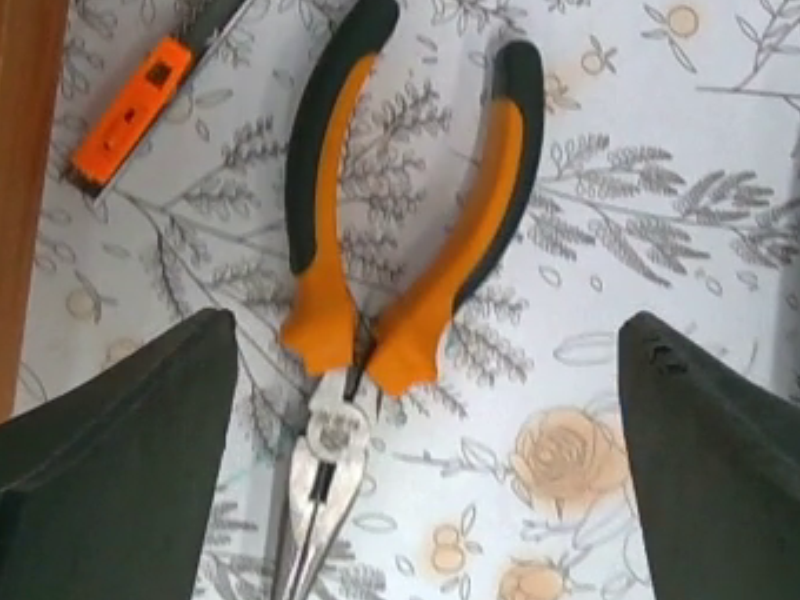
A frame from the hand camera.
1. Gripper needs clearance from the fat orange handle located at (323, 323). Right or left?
right
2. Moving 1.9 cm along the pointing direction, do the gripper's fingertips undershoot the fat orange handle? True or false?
true
